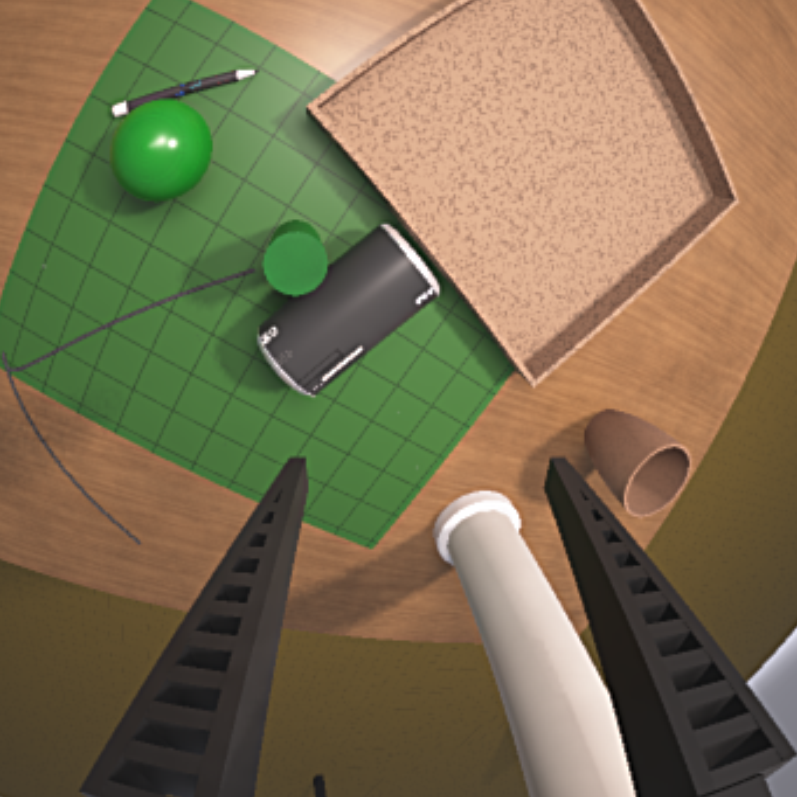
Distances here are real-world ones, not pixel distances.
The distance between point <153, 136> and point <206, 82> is 77 millimeters.
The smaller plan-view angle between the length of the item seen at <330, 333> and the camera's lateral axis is 37 degrees.
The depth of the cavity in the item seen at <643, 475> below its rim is 95 millimeters.
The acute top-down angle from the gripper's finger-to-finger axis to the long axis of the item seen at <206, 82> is 9 degrees.
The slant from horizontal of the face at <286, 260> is 0 degrees.
